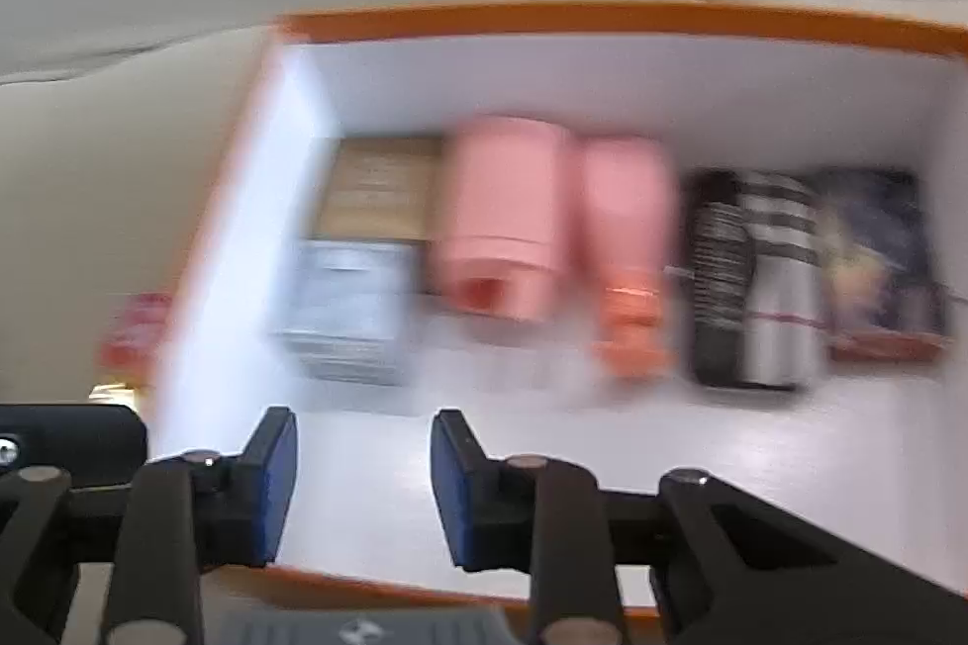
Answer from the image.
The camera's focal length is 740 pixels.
<question>Which of the image's two halves, right or left, should you print if you want the part of the plaid case located at (755, 277) in the print?</question>
<answer>right</answer>
<question>To bring the dark picture box located at (884, 257) to the middle of the view, should the image content be dragged right or left?</question>
<answer>left</answer>
